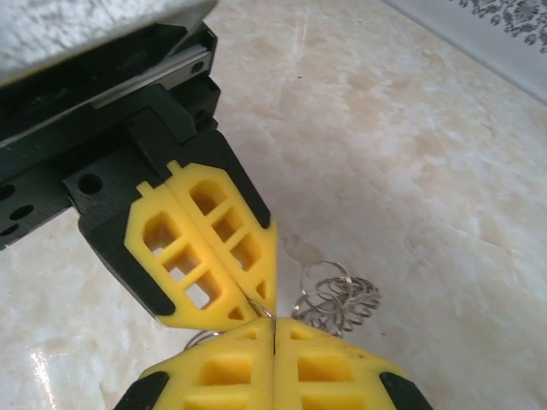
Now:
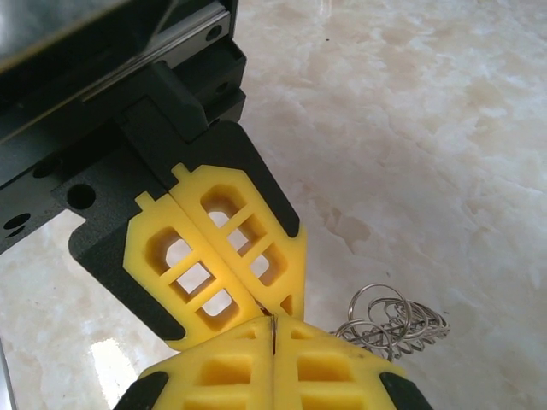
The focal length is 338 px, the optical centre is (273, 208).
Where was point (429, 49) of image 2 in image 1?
[387, 98]
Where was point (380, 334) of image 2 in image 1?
hidden
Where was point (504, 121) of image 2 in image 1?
[444, 170]
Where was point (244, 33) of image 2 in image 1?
[223, 60]
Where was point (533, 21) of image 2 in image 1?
[471, 87]
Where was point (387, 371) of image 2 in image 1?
on the gripper
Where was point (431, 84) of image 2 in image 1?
[386, 129]
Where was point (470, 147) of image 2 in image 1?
[415, 189]
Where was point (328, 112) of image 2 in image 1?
[295, 144]
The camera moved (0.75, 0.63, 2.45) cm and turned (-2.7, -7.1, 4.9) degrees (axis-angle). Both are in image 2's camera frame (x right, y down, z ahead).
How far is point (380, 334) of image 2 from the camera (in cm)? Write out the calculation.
Same point in image 1: hidden, so can't triangulate
Estimated depth ≈ 23.6 cm
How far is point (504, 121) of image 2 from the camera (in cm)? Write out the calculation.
Same point in image 1: (444, 170)
Lens distortion: small
Without the rotation = (444, 170) rotated by (2.7, 7.1, -4.9) degrees = (497, 133)
Disparity in y = 133 − 121 = 12 px
Pixels from centre = 133 − 208 = -75 px
Depth = (focal length × move down − pixels from centre × move ahead) ÷ disparity = (338 × 0.63 − (-75) × 2.45) ÷ 12 = (212.94 − (-183.75)) ÷ 12 = 396.69 ÷ 12 = 33.1 cm
